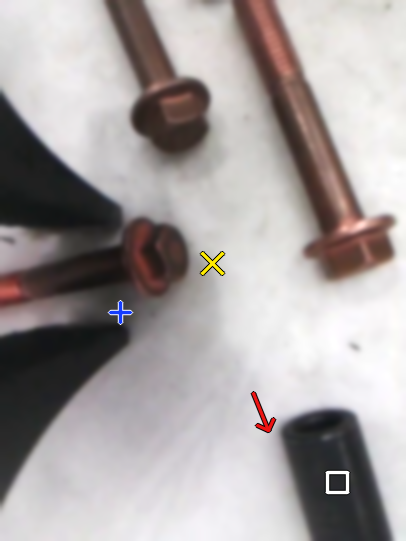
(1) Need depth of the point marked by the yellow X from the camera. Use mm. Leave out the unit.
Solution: 104
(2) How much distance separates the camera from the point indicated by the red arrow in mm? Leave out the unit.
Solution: 100
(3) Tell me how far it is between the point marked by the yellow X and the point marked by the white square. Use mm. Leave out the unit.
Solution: 56
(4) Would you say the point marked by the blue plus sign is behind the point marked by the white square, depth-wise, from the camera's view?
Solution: yes
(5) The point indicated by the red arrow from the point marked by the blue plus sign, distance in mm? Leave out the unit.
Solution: 48
